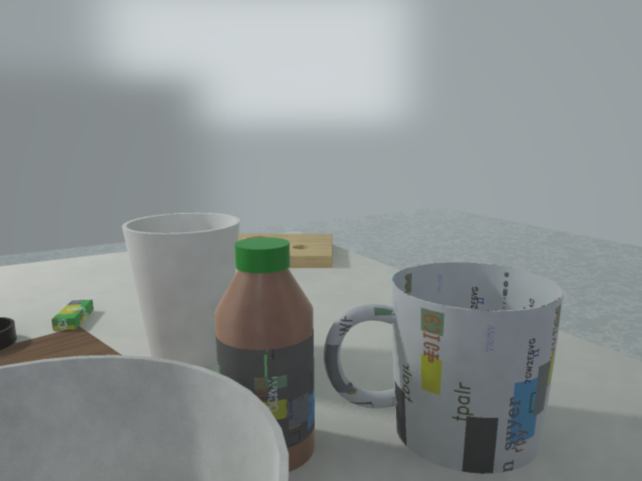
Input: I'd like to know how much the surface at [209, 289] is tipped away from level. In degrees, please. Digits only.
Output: 83
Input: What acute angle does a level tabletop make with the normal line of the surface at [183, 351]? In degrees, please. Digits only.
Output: 7
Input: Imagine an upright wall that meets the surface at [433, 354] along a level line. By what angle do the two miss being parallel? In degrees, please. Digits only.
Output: 2
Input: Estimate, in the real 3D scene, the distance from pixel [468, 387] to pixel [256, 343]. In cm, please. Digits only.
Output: 11.4
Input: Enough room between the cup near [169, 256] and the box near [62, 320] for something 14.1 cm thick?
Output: no
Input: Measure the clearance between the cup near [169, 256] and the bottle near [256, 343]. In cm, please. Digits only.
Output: 8.4
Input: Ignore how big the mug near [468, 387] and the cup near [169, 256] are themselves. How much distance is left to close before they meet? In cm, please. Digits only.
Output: 12.3
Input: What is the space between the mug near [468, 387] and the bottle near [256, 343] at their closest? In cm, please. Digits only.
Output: 0.8
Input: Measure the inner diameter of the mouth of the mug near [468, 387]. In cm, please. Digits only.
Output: 9.4
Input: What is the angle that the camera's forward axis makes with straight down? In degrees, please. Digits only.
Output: 77
